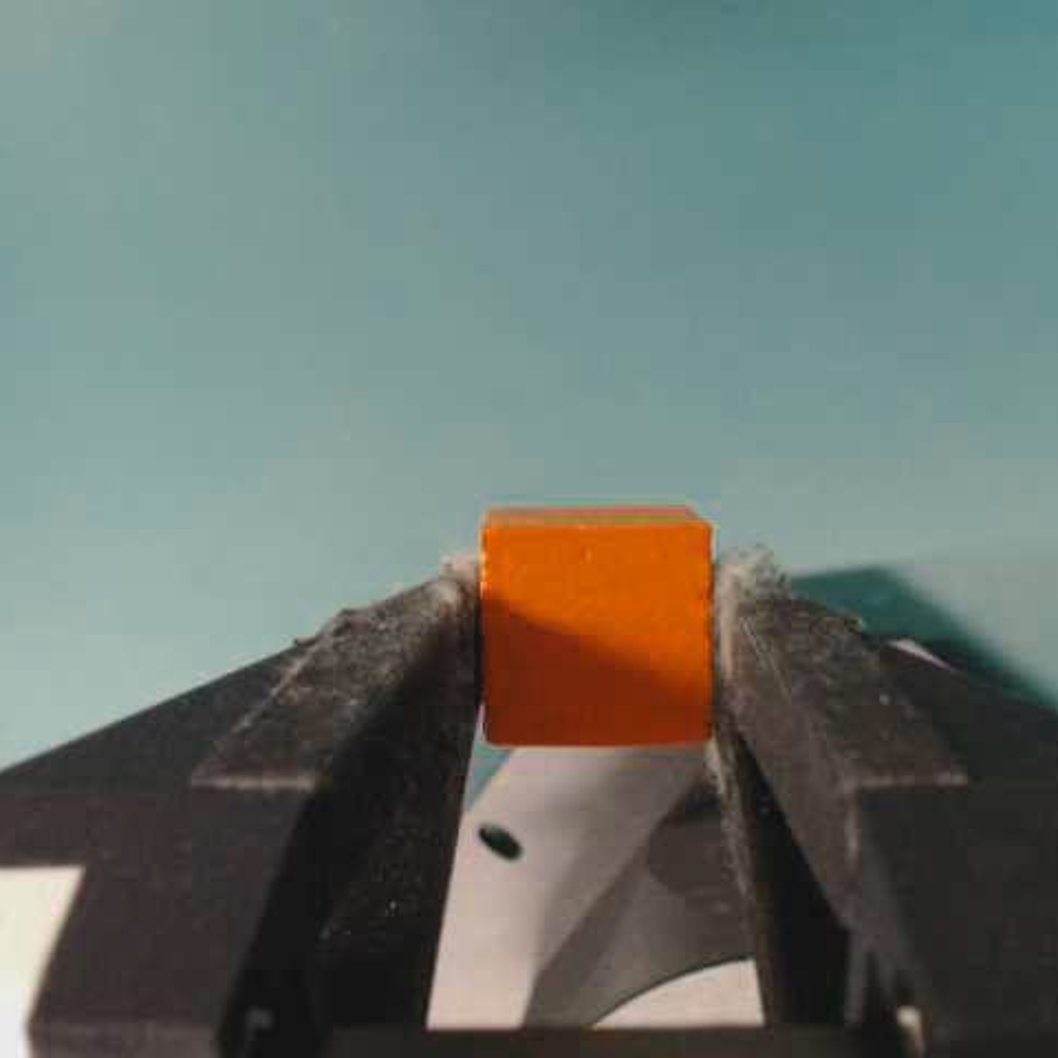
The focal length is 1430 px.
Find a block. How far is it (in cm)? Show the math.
Location: (598, 594)
Edges: (483, 625), (710, 625)
Size in the image = 710 - 483 = 227 px
Real size ~ 2.2 cm
Depth = focal length * real size / size in the image = 1430 * 2.2 / 227 = 13.9 cm
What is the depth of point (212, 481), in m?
0.37
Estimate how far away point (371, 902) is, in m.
0.12
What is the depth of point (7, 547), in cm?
37.7
